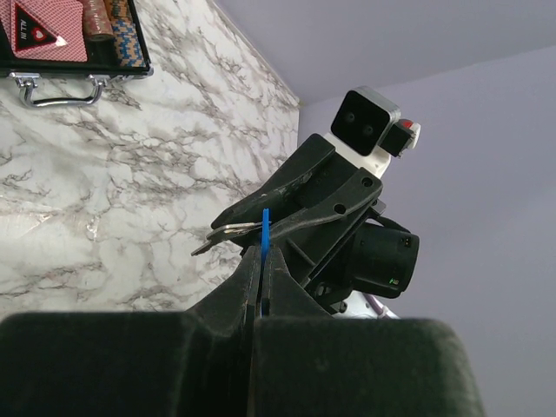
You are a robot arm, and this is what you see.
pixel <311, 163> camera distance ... 24.3 centimetres
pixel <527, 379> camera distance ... 70.0 centimetres
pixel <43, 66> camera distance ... 40.2 centimetres
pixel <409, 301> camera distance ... 84.8 centimetres
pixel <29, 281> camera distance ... 41.2 centimetres
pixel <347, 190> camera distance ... 23.1 centimetres
